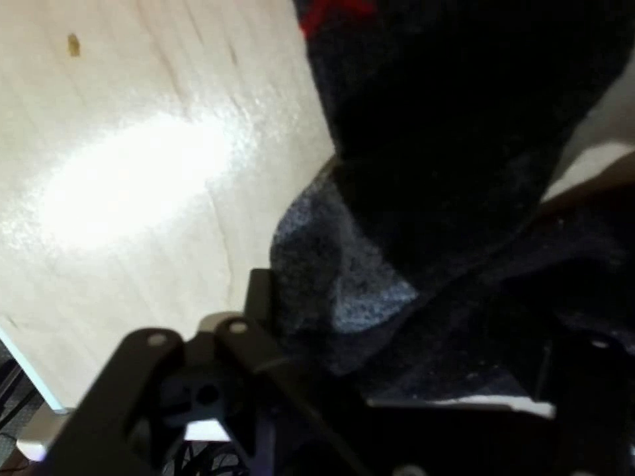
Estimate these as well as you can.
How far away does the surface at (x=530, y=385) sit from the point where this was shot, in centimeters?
~13.1 centimeters

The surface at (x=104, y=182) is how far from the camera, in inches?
~6.9 inches

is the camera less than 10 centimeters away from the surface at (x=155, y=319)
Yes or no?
no

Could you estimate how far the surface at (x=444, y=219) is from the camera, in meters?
~0.127 meters

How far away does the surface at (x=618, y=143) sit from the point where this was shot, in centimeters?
~13.9 centimeters

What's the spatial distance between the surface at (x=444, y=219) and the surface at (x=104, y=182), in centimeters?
~12.2 centimeters

